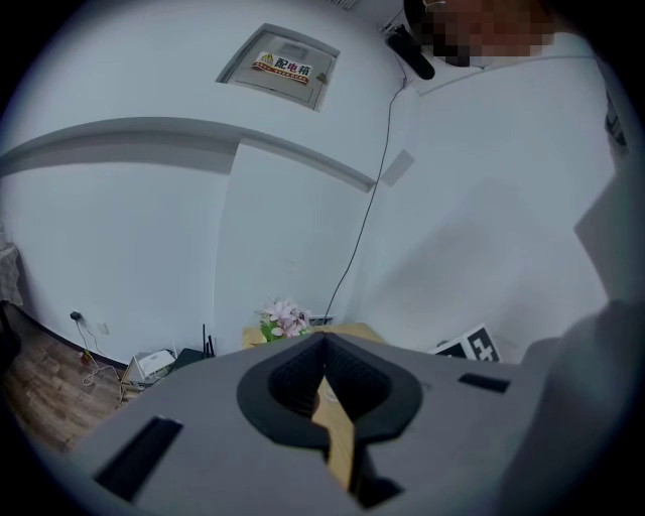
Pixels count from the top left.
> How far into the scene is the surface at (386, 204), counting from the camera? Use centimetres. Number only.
77.2
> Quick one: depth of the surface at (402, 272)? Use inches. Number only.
25.8
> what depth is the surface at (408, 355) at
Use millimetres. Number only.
71
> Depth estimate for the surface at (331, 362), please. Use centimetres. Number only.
9.4
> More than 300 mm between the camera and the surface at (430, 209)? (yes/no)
Yes
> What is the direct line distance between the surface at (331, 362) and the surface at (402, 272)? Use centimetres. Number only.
67.0
